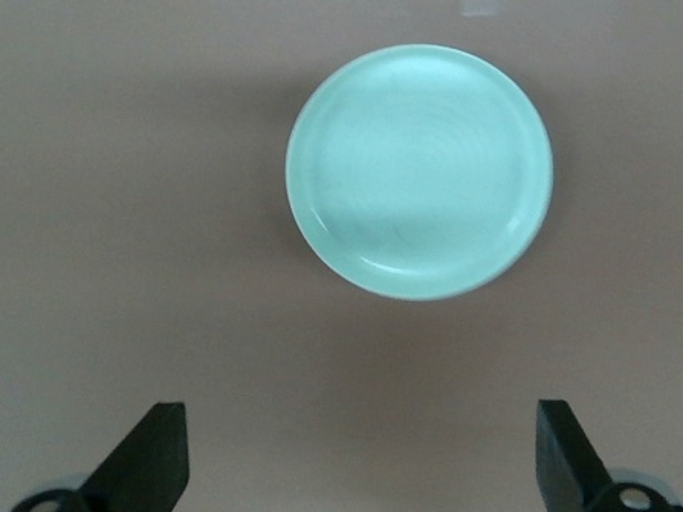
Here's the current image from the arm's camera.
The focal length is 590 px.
Horizontal and vertical move so the jaws point at the green plate near column 419, row 161?
A. left: 1.0 in; up: 2.3 in B. right: 1.0 in; up: 2.3 in C. right: 1.0 in; down: 2.3 in D. left: 1.0 in; down: 2.3 in
Answer:
B
If the gripper moves 5.8 in in the direction it points, is it still short of the green plate near column 419, row 161, or not?
A. No B. Yes
Answer:
B
